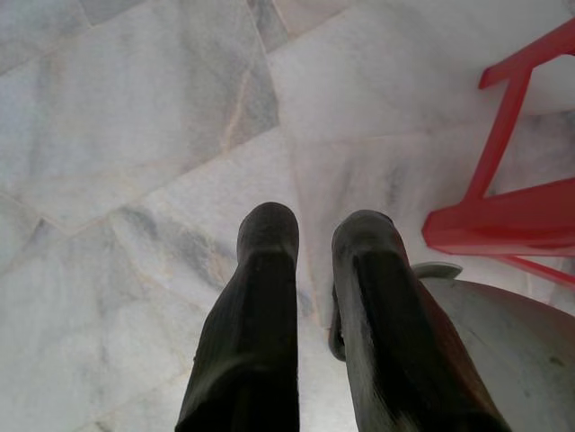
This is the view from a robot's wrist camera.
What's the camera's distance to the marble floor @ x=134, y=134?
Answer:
26.3 in
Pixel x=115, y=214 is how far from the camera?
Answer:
26.2 in
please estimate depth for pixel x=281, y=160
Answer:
25.5 in
